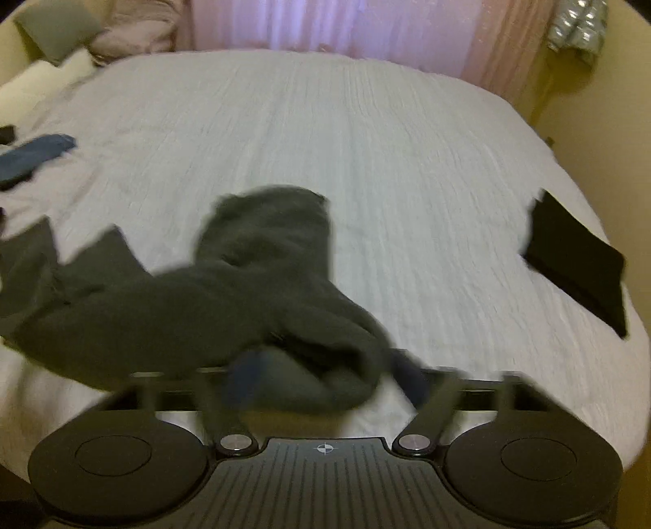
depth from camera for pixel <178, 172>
48.6cm
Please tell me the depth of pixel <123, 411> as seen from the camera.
6.1cm
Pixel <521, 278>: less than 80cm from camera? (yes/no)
yes
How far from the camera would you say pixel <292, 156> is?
53.8cm
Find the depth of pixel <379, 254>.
44.6cm
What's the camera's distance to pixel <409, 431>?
6.3cm
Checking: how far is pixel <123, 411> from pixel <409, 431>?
7.1cm
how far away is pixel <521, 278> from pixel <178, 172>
63.8cm
